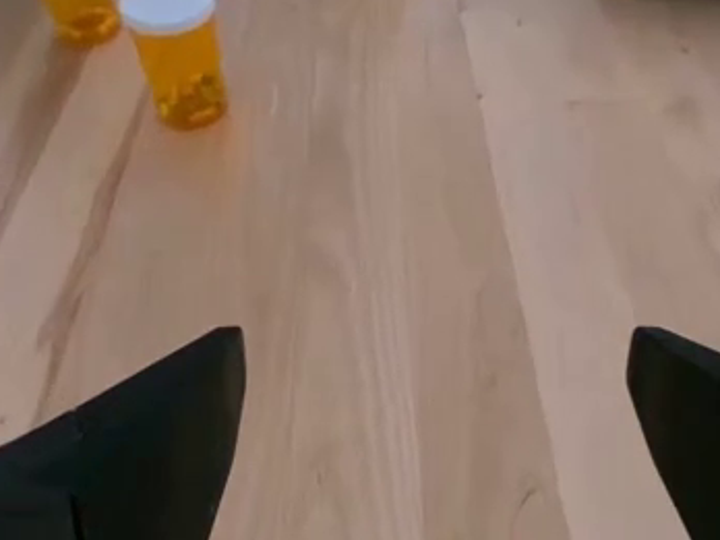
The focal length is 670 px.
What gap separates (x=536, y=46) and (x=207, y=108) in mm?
202

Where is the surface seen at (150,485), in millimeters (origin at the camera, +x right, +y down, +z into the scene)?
(-23, 23, 74)

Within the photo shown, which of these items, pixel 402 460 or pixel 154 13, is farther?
pixel 154 13

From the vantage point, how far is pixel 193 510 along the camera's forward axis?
8.6 cm

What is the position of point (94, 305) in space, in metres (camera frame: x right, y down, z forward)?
(-0.112, 0.015, 0.286)

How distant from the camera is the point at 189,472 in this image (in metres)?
0.09

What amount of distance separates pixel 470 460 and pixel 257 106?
0.23 m

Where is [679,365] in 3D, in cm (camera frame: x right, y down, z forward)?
(4.4, 1.3, 9.1)

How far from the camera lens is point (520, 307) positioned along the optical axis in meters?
0.28

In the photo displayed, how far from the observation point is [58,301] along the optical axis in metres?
0.29

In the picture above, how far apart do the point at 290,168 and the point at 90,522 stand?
28.5 centimetres

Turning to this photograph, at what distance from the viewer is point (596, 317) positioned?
27.6 centimetres

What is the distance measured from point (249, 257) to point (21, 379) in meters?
0.10

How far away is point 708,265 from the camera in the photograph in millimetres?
292

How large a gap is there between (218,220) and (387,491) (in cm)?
15.0

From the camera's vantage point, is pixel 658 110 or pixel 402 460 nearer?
pixel 402 460

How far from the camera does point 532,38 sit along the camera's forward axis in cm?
40.9

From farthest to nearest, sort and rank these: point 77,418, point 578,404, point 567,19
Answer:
point 567,19 → point 578,404 → point 77,418

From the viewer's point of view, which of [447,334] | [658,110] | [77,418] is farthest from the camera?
[658,110]

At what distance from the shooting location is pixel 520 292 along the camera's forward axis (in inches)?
11.22

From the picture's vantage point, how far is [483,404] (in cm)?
25.3

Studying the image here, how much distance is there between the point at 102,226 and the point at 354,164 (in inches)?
4.92
